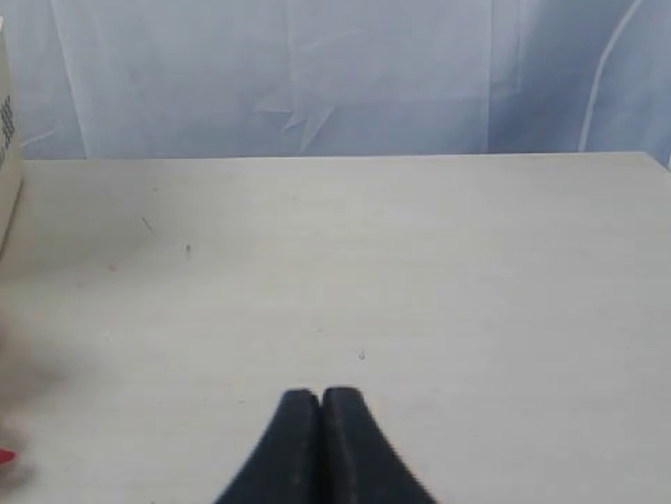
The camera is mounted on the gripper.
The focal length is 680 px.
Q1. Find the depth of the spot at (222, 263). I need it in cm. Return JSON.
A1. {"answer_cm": 50.7}

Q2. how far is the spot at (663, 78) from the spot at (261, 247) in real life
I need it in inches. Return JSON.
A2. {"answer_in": 21.0}

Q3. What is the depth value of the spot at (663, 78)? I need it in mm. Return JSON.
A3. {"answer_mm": 788}

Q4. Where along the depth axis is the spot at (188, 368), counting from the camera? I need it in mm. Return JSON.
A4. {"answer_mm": 408}

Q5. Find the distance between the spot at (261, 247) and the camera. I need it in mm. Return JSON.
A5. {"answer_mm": 529}

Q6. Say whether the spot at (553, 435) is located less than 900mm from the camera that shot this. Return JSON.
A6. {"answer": true}

